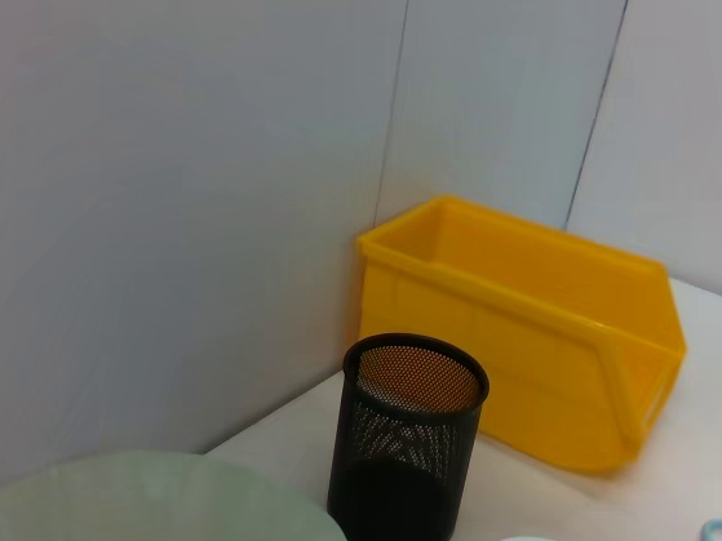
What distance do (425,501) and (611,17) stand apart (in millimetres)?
593

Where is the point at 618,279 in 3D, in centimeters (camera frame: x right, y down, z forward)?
(19.5, 0.7, 60.7)

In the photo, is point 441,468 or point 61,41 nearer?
point 61,41

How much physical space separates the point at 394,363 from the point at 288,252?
103 mm

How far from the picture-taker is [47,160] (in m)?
0.343

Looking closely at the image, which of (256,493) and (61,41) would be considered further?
(256,493)

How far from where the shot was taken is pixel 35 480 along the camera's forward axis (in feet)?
1.294

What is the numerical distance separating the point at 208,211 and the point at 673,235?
61.5 cm

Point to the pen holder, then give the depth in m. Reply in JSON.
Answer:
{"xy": [404, 459], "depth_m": 0.427}

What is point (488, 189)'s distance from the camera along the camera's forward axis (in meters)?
0.746

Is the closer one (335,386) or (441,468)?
(441,468)

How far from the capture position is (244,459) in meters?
0.515

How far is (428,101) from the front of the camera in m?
0.599

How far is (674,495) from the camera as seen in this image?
54.6 centimetres

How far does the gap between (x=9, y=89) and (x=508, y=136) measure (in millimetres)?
506

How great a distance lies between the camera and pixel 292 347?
56.7 centimetres

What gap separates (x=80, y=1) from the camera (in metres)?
0.329

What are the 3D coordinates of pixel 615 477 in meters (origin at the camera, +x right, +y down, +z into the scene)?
(0.176, 0.143, 0.555)
